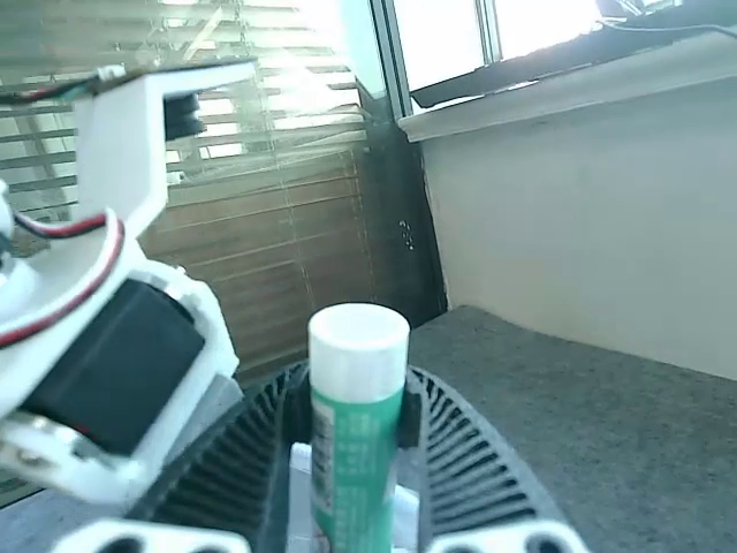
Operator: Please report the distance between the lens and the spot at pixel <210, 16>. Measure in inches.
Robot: 23.3 inches
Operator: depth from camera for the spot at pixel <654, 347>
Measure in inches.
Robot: 19.3 inches
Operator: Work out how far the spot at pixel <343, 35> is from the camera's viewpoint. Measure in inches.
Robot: 26.5 inches
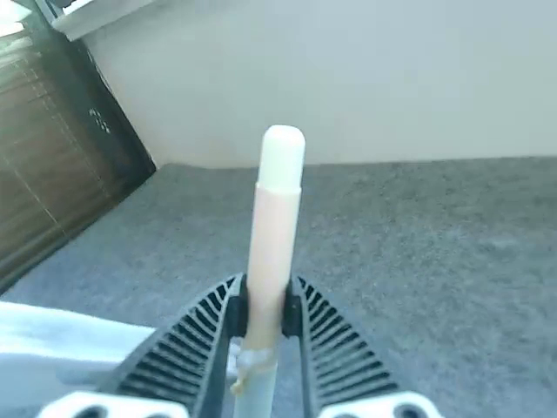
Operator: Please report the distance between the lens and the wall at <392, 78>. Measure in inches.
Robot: 15.8 inches
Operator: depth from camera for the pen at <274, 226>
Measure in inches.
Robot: 4.5 inches
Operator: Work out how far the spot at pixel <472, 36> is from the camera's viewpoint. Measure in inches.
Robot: 13.4 inches
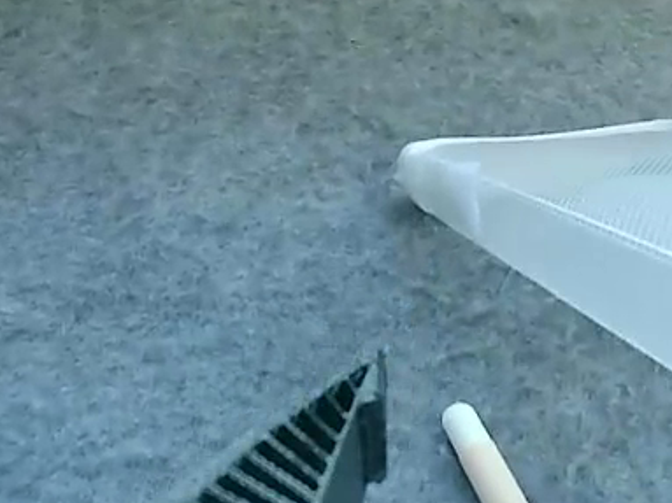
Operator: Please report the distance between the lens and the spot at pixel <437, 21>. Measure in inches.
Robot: 14.6 inches
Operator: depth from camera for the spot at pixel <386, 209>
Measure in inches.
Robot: 11.9 inches
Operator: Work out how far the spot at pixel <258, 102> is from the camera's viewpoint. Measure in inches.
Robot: 13.2 inches
